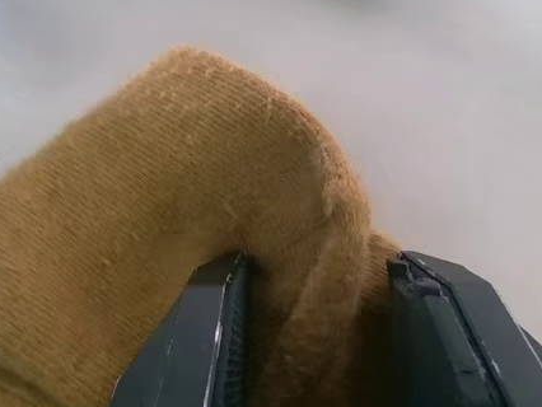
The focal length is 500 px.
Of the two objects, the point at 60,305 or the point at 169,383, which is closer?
the point at 169,383

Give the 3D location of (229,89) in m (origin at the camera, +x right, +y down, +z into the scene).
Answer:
(-0.008, -0.021, 0.094)

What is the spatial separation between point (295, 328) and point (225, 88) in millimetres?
46

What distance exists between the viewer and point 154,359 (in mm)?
61

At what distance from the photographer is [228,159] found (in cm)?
9.2

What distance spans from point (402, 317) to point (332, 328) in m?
0.011

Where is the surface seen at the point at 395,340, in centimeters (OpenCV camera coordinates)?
(1.9, 2.1, 7.8)

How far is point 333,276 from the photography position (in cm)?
7.9

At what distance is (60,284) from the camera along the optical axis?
82mm

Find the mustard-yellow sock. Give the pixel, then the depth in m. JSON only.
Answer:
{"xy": [152, 279], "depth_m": 0.088}

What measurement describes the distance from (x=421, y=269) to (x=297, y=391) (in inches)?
1.06

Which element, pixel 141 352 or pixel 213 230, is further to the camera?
pixel 213 230

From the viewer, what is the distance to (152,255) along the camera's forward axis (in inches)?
3.53

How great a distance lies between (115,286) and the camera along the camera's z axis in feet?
0.282

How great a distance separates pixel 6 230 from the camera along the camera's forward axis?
83 millimetres

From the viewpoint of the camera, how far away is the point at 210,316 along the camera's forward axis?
0.217ft

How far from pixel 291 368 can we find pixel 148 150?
0.046 m
